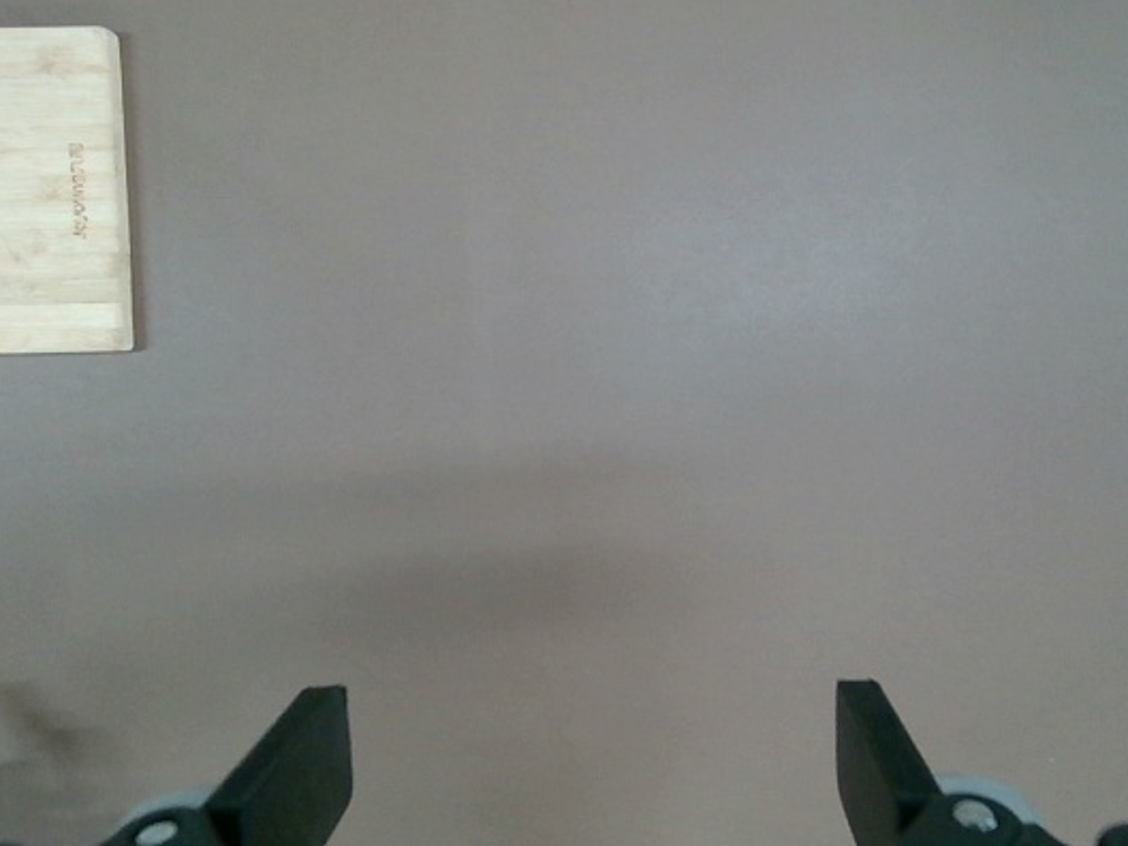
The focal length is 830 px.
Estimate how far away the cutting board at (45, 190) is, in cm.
61.2
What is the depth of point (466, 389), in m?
0.632
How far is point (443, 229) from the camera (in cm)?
62.4
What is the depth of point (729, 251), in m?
0.623
